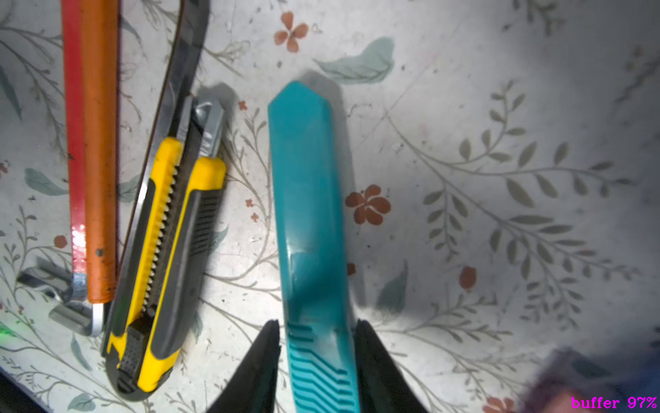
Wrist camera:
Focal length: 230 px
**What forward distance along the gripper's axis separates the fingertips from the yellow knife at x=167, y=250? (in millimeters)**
26mm

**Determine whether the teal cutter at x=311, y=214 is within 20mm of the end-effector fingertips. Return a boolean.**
false

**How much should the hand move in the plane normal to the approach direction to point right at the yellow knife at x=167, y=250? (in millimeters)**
left by 69mm, then up by 20mm

